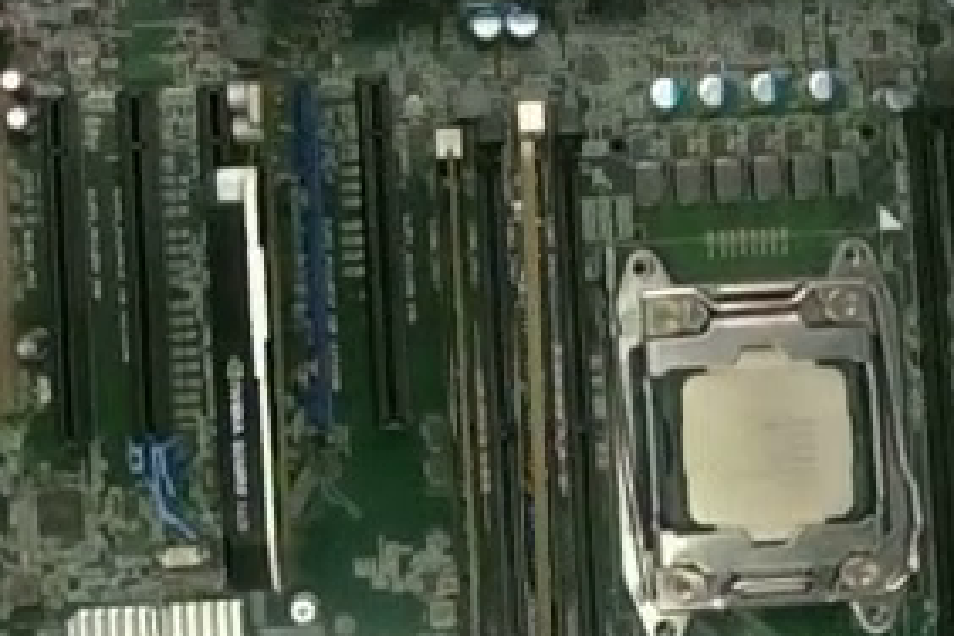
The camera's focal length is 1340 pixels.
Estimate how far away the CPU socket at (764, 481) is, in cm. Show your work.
Real span ≈ 8.3 cm
Opposite edges: (746, 282), (776, 602)
Span in pixels = √((776 - 746)² + (602 - 282)²) = 321 px
Distance = focal length × real span / span in pixels = 1340 × 8.3 / 321 = 34.6 cm
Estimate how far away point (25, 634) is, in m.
0.345
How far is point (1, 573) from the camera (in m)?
0.345
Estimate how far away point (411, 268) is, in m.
0.351
